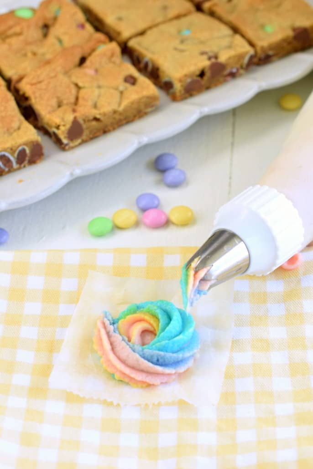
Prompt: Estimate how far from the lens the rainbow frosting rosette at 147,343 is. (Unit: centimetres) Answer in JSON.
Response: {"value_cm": 45.9}

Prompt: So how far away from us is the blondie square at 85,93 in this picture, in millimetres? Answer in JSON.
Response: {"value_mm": 560}

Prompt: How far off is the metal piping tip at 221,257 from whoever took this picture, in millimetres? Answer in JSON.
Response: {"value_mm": 425}

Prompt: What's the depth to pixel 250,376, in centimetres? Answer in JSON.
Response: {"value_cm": 45.2}

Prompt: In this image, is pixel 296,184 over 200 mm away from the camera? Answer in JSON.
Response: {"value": true}

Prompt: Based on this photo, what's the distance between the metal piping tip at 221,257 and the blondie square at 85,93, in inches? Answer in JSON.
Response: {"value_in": 6.9}

